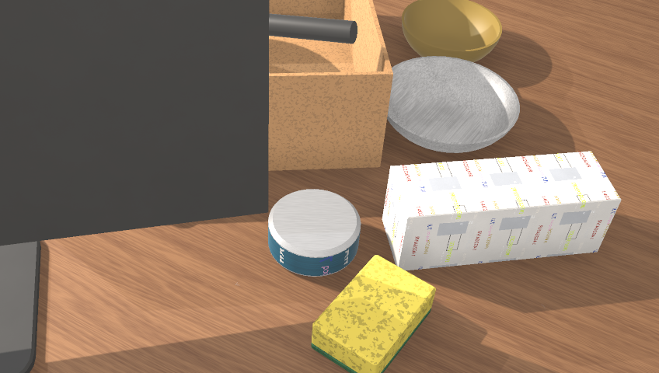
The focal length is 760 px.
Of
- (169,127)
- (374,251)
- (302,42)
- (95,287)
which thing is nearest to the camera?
(169,127)

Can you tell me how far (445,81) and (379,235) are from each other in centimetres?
24.5

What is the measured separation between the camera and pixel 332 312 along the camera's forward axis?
24.60 inches

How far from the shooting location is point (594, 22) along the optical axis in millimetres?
1037

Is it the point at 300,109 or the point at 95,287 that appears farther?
the point at 300,109

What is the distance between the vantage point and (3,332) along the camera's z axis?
0.62 metres

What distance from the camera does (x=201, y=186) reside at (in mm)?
601

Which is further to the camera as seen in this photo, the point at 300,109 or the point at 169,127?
the point at 300,109

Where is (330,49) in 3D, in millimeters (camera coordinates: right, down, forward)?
(1, -170, 949)

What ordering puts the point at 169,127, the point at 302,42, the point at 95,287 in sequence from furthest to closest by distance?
the point at 302,42, the point at 95,287, the point at 169,127

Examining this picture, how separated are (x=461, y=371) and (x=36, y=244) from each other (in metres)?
0.39

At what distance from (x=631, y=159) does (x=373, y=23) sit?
0.32 meters

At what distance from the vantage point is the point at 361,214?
0.75m

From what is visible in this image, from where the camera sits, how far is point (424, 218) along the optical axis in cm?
65.7

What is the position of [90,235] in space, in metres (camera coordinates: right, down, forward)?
(-0.223, 0.046, 0.713)

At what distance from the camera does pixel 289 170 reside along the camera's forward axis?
792 mm

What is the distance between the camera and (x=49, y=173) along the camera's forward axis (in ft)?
1.83

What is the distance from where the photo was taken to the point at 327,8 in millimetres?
1003

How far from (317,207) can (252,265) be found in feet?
0.26

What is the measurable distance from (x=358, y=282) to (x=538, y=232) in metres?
0.18

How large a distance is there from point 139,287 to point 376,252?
0.22 m

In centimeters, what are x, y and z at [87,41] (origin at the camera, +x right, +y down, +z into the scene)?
(-15.5, -9.3, 49.0)

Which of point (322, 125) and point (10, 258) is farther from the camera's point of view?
point (322, 125)
